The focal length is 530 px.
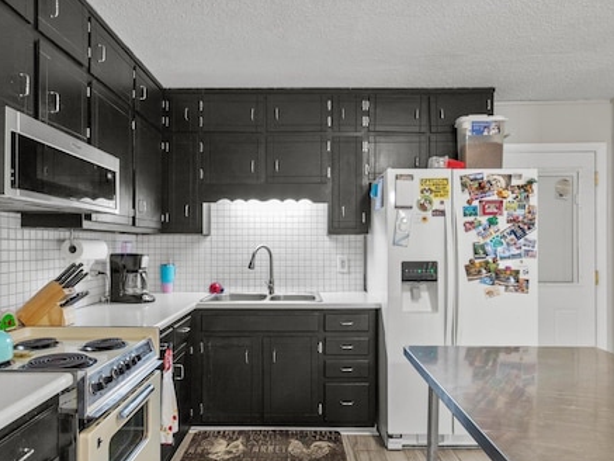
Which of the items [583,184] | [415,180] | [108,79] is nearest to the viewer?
[108,79]

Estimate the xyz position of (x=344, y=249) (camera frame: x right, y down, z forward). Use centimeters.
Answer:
(29, 15, 422)

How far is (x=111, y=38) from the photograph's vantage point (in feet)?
9.16

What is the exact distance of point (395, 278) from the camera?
339cm

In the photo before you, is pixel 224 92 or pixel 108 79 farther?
pixel 224 92

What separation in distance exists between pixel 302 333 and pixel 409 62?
1.89 metres

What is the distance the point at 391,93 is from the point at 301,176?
0.90 meters

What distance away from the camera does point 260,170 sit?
12.9 ft

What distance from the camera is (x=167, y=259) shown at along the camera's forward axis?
4.19 metres

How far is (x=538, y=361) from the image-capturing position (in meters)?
2.12

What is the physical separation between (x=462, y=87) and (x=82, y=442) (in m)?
3.33

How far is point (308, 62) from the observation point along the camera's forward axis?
330 centimetres

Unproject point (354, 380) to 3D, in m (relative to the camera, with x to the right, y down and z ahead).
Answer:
(0.32, 1.01, 3.65)

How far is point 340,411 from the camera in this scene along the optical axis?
11.9 ft

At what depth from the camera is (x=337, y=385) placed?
364 cm

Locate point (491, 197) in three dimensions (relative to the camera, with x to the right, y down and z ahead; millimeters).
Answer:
(1155, -210, 3405)

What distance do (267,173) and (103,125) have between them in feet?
4.77

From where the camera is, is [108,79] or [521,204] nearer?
[108,79]

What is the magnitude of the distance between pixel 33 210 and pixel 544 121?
377cm

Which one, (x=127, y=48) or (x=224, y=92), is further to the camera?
(x=224, y=92)

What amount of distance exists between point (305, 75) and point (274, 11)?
1.02 meters

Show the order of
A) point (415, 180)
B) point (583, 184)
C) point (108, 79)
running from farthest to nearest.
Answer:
point (583, 184)
point (415, 180)
point (108, 79)

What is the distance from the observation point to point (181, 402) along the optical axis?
3326 millimetres
